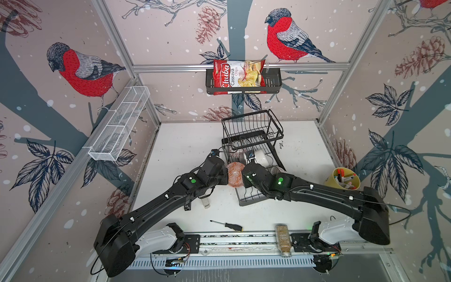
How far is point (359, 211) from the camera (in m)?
0.42
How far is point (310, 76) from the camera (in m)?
1.01
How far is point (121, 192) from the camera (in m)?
0.87
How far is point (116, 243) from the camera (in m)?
0.39
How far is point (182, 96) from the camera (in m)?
1.13
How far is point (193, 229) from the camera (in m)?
0.80
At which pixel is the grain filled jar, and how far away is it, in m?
(283, 240), 0.713 m
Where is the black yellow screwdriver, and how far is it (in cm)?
(239, 228), 77.4 cm
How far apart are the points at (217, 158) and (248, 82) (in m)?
0.47
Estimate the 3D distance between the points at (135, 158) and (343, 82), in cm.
130.1
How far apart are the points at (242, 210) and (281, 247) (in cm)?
22.2
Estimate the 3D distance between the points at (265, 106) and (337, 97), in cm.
45.4
